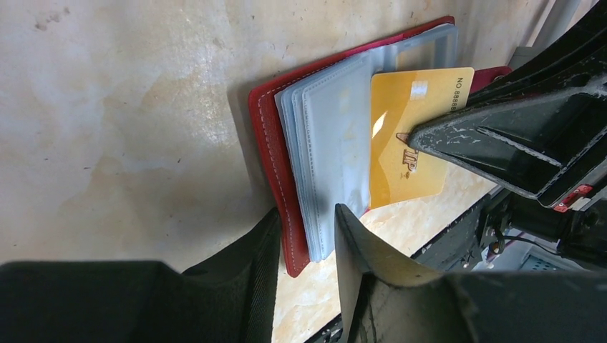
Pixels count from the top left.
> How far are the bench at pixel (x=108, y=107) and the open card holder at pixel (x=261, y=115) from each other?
Best guess: 5.0 cm.
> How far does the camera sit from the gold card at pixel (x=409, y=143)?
Depth: 17.7 cm.
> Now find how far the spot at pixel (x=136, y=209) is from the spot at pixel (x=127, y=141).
They're about 2.5 cm apart.
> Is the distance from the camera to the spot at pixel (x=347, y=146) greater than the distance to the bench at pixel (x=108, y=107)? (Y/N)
Y
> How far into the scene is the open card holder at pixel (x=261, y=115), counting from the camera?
It's about 11.8 cm away.
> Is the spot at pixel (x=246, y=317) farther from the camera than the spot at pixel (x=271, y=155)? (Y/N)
N
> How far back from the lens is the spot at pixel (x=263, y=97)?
11.8 cm or so.
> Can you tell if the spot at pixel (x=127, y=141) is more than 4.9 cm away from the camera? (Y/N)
Y
